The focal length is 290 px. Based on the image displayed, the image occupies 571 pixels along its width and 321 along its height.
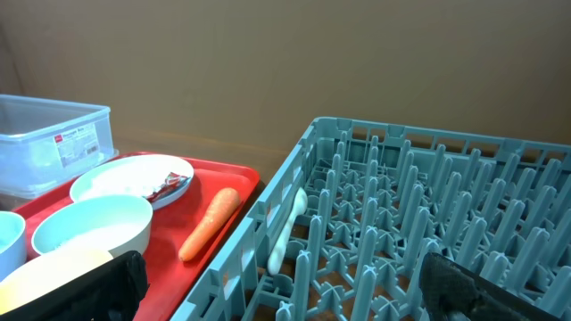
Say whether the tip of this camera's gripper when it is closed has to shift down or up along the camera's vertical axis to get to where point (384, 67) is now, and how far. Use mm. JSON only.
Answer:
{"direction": "up", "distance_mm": 206}

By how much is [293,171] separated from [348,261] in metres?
0.131

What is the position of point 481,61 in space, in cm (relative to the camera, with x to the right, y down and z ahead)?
(33.3, -16.6, 48.0)

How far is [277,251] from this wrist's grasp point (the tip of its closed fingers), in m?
0.235

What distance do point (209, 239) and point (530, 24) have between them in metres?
0.570

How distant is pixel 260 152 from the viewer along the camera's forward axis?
2.134 feet

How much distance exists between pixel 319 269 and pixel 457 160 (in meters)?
0.350

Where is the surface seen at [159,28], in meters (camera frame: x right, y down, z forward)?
(-0.272, -0.291, 0.634)

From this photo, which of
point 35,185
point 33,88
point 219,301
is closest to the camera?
point 219,301

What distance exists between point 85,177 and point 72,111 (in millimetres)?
190

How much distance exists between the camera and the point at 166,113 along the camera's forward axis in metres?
0.722

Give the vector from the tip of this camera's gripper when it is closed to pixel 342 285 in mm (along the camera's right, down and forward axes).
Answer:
(59, 89, 188)

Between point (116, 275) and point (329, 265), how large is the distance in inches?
10.96

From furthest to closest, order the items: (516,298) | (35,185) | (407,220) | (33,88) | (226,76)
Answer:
(33,88), (226,76), (35,185), (407,220), (516,298)

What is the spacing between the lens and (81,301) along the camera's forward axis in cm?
6.6

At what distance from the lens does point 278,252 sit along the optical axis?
321 millimetres

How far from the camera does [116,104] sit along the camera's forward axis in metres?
0.760

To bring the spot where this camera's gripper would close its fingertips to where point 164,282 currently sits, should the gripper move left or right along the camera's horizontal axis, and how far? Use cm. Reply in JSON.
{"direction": "left", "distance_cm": 12.8}

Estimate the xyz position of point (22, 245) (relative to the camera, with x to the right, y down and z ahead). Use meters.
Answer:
(-0.281, 0.093, 0.311)

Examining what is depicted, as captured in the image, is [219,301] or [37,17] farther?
[37,17]

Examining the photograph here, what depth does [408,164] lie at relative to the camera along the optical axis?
0.442 m

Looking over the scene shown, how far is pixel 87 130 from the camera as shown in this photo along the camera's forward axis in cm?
51.4

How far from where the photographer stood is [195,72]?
651 millimetres

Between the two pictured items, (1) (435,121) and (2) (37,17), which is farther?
(2) (37,17)

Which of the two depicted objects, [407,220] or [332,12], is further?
[332,12]

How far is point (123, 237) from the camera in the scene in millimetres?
359

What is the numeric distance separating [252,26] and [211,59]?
119mm
